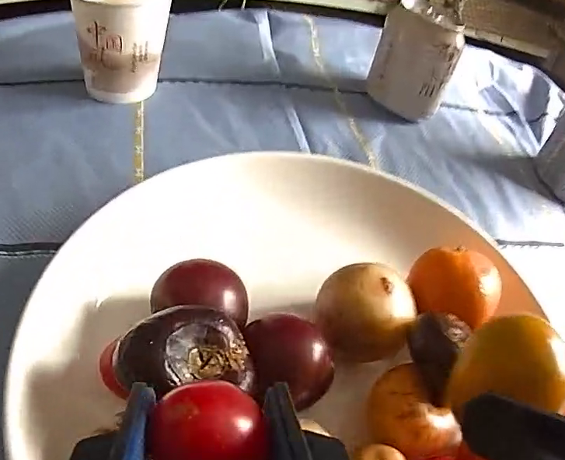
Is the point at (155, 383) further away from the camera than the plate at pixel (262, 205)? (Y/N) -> N
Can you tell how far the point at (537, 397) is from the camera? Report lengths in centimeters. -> 11.0cm
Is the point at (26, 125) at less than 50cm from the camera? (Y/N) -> Y
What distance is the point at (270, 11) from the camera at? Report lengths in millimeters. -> 427mm
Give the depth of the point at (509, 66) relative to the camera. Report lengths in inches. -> 19.7in
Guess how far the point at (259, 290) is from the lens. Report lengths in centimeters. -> 22.6cm
